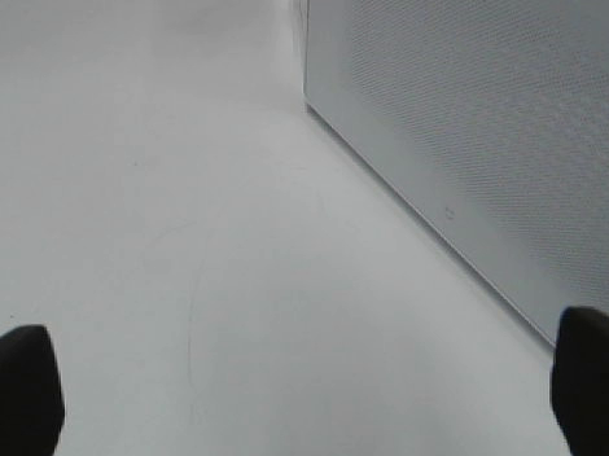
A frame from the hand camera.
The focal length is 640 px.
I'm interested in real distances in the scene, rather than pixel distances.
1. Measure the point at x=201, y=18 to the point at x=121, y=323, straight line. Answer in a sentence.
The distance is about 348 mm.
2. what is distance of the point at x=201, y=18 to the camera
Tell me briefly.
633 mm, roughly.
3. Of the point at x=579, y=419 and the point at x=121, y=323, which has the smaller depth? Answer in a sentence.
The point at x=579, y=419 is closer.
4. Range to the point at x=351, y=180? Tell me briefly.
Somewhere near 497 mm.
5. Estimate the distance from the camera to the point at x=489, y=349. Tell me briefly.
Looks like 405 mm.
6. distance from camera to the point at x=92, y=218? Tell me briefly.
465 mm from the camera.
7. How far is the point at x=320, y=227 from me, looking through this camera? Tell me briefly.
About 465 mm.
